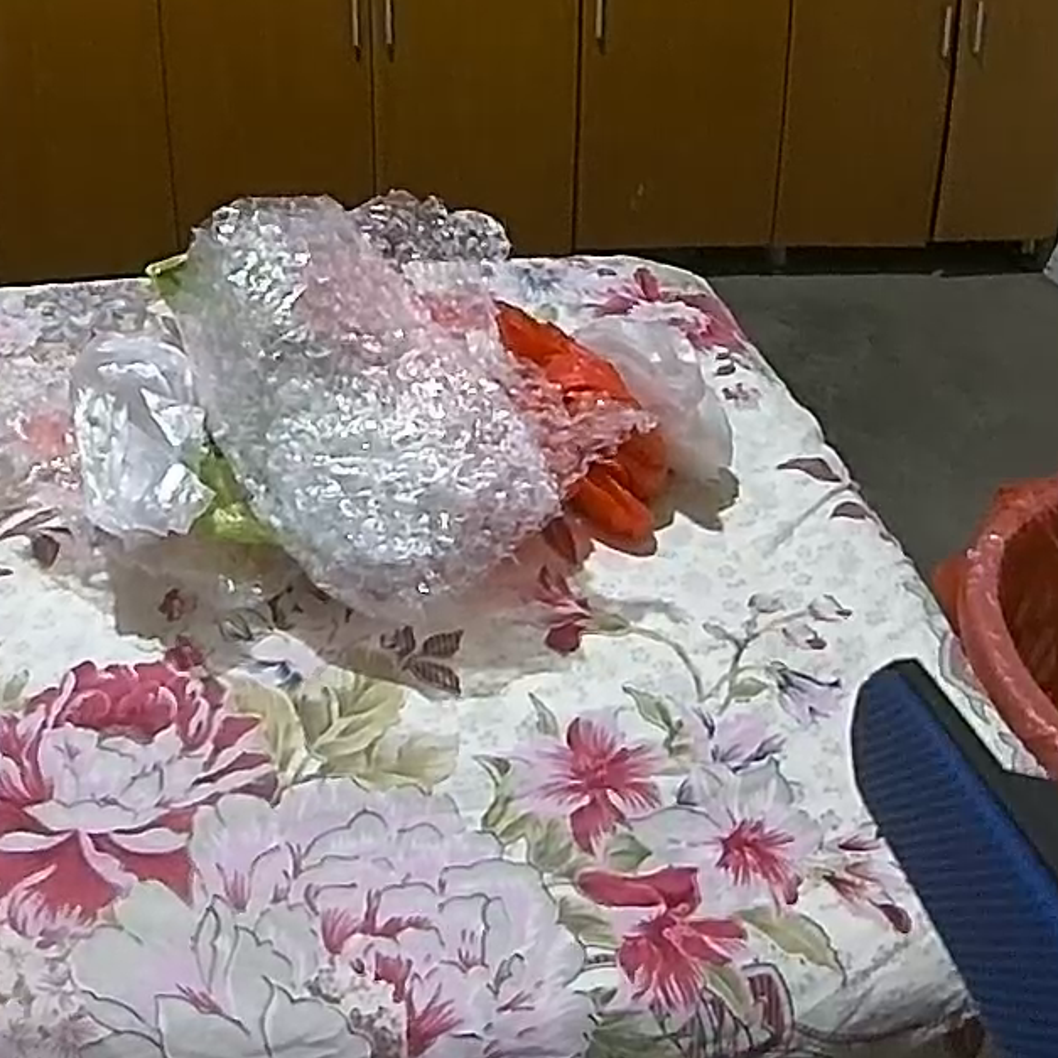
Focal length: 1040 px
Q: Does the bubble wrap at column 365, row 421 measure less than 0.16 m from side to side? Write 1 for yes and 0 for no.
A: 1
